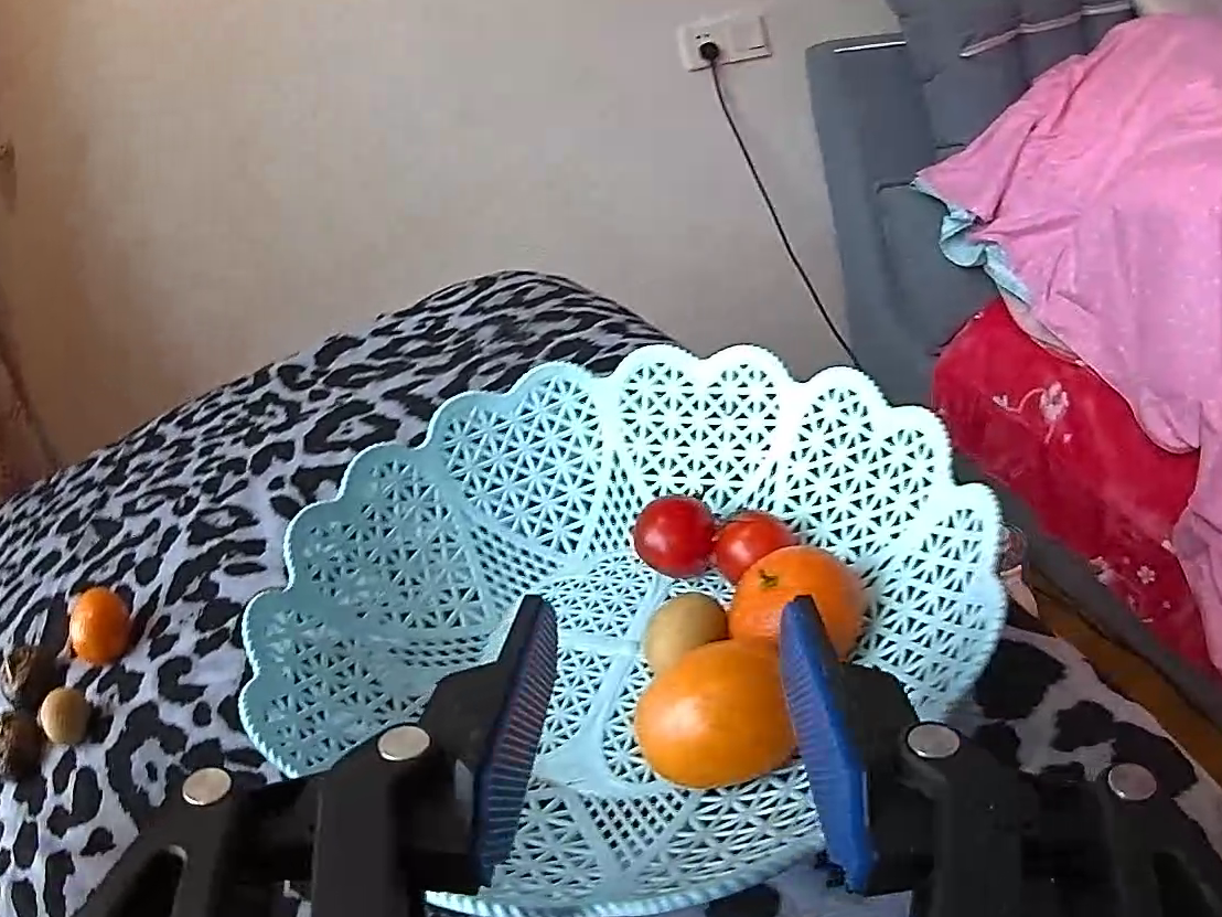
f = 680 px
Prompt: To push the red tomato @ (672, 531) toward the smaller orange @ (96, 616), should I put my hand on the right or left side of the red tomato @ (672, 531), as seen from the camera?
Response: right

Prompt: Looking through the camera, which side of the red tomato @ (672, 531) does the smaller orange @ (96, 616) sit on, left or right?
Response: left

